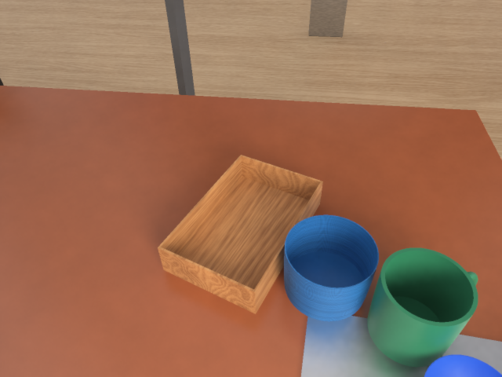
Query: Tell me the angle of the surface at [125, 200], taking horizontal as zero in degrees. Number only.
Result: 0
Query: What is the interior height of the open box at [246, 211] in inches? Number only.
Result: 2
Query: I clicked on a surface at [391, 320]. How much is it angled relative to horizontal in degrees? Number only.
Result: 89
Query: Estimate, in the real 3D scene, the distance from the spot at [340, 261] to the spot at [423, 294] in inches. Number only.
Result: 5
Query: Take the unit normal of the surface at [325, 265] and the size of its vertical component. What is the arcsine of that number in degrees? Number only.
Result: 90
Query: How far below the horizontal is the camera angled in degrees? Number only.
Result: 43
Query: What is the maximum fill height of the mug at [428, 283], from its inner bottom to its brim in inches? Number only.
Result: 4
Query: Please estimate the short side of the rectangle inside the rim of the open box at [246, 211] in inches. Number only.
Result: 6
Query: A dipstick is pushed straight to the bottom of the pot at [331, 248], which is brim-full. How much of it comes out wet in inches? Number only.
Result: 3
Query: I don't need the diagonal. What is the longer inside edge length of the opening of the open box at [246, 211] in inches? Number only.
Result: 9
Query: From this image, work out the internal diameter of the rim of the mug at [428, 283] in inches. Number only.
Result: 4
